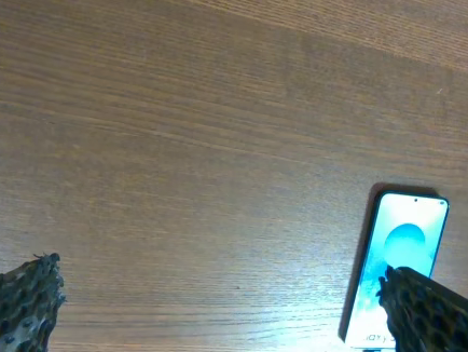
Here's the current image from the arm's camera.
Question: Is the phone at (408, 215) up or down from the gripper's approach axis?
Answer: down

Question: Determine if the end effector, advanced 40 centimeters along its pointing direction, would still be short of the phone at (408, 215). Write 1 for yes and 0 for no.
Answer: 0

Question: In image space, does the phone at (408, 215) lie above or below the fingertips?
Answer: above

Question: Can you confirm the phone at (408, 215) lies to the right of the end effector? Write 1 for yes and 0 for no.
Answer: 1

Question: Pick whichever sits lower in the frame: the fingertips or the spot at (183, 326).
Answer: the spot at (183, 326)

